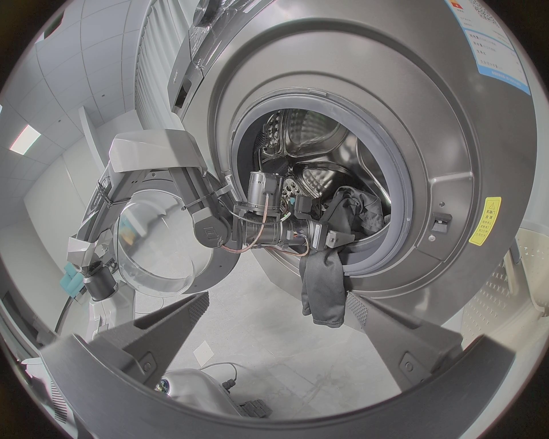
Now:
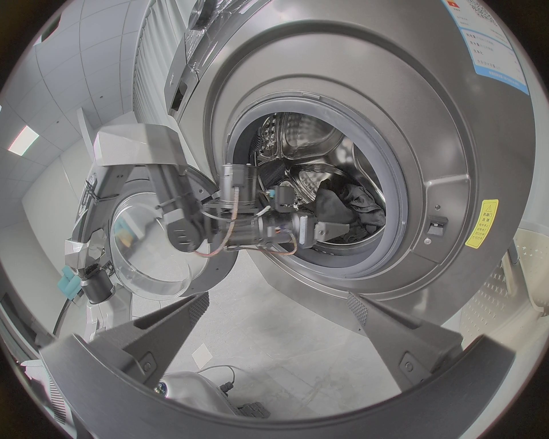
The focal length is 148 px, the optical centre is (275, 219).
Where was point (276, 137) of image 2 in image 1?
[280, 135]
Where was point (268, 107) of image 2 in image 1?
[274, 103]
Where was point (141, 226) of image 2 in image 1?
[144, 223]
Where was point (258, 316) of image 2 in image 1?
[261, 314]
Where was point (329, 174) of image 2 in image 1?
[333, 172]
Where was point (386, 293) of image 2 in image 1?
[389, 291]
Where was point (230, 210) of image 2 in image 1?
moved
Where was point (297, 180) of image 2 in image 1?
[300, 178]
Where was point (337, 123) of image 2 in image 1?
[343, 120]
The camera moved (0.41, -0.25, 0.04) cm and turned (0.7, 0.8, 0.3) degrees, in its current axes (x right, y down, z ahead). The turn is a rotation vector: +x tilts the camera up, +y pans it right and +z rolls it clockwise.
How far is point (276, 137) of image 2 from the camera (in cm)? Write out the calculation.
Match in image 1: (280, 135)
Lens distortion: too large to triangulate
Depth by eye ~ 49.8 cm
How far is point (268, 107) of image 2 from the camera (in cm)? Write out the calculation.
Match in image 1: (274, 103)
Lens distortion: too large to triangulate
Depth by eye ~ 14.7 cm
